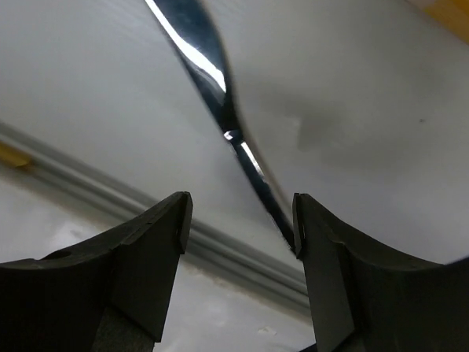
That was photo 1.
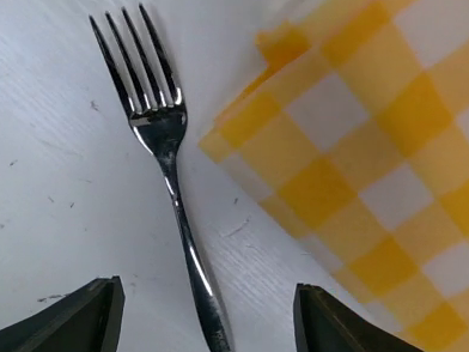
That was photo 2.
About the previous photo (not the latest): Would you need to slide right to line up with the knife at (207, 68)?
Nope

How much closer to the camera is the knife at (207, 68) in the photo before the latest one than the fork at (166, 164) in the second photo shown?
2.5 inches

